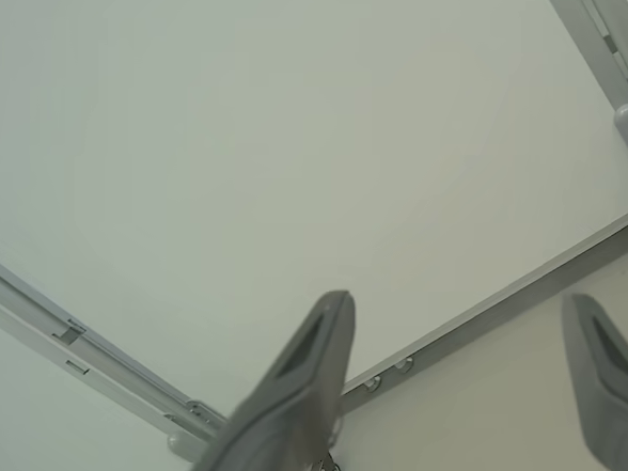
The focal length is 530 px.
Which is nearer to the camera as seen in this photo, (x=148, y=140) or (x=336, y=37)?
(x=336, y=37)

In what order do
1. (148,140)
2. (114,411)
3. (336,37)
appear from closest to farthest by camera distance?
1. (336,37)
2. (148,140)
3. (114,411)

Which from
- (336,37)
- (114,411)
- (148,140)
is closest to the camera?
(336,37)

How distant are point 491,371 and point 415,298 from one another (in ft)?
0.589

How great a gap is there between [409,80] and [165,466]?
0.762 meters

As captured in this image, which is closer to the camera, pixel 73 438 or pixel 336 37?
pixel 336 37

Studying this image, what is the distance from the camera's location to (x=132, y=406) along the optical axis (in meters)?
0.982

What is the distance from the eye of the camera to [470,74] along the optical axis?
0.692 m

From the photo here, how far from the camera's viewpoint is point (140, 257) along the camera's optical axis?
95.6cm

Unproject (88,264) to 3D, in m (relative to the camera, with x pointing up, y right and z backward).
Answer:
(-0.051, -0.370, -0.980)

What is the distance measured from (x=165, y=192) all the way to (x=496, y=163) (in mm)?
509

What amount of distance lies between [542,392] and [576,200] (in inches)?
11.70

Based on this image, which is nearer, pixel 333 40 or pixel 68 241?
pixel 333 40

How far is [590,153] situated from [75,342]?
3.037ft

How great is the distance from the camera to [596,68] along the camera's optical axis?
64.7 centimetres

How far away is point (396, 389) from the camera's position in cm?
101.3

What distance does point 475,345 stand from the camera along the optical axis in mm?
915

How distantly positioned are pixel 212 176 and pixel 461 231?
0.392m

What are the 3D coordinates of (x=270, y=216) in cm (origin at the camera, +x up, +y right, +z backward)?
(2.9, -6.4, -86.7)

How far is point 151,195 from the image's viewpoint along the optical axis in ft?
2.923

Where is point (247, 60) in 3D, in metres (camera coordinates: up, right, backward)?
(0.234, -0.085, -0.754)

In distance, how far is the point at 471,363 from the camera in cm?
88.9

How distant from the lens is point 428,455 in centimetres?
81.1
